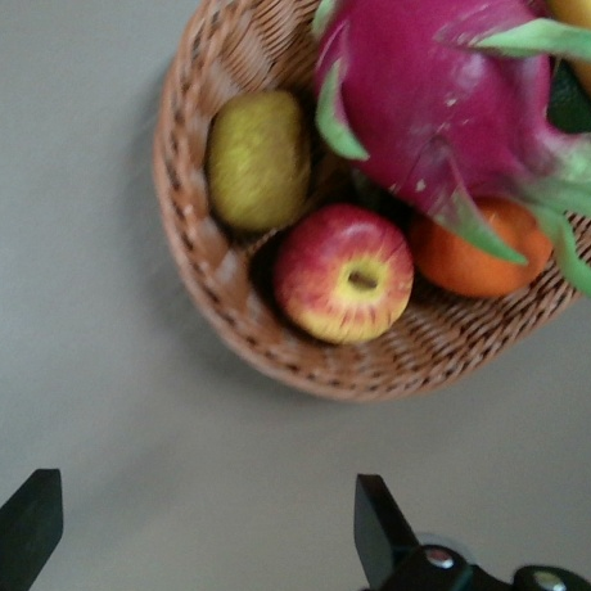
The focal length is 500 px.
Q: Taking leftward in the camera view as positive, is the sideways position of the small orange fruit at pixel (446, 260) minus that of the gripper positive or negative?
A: negative
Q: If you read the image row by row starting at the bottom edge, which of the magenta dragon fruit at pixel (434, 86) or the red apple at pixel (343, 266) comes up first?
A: the red apple
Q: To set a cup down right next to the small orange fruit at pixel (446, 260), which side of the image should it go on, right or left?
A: right
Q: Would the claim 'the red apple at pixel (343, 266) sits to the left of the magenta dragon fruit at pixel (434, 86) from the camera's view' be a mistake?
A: no
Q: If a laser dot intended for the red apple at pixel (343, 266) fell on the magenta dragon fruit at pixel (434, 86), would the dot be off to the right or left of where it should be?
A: right
